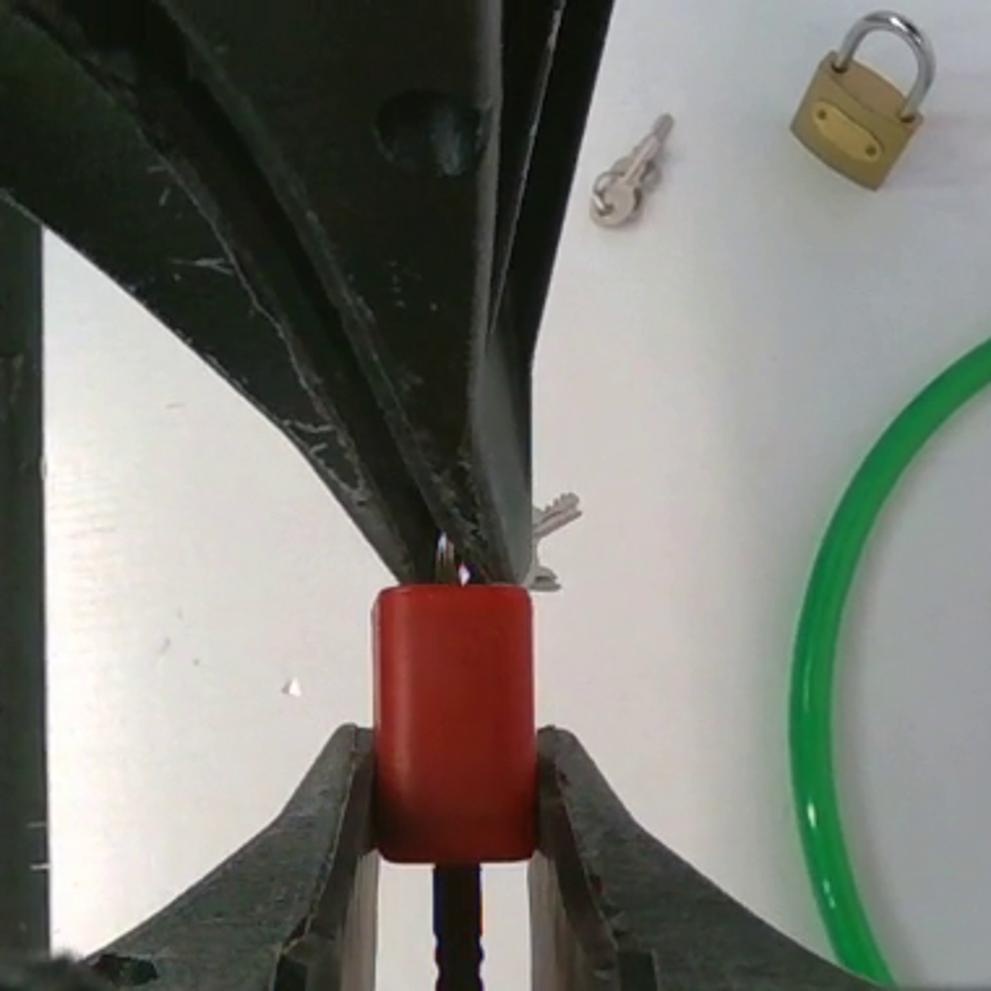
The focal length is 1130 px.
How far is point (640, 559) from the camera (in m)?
0.34
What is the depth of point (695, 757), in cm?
32.5
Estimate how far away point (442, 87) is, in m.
0.07
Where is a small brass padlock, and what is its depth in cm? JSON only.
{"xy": [859, 118], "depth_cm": 35.3}
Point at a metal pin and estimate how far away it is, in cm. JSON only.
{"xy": [614, 202], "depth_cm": 36.4}
